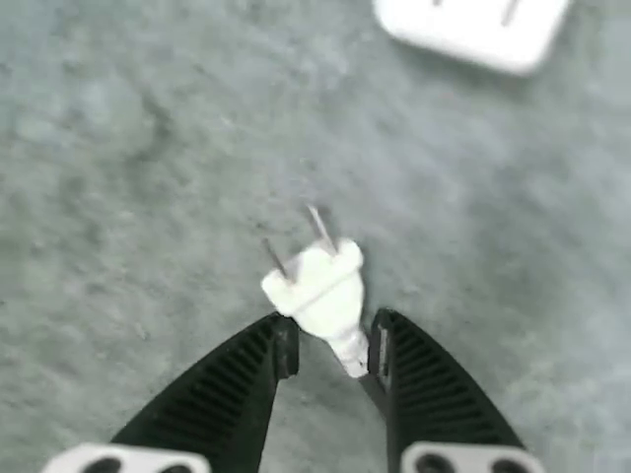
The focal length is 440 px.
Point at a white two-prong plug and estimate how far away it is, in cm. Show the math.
Pixel: (314, 279)
Endpoints: (302, 329), (363, 262)
Apparent size = √((363 - 302)² + (329 - 262)²) = 91 px
Real size ≈ 2.4 cm
Depth = focal length · real size / apparent size = 440 · 2.4 / 91 = 11.6 cm
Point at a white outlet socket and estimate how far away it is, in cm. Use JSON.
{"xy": [472, 28], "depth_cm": 7.8}
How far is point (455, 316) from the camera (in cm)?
12.7
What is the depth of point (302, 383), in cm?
14.0
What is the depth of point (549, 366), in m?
0.134
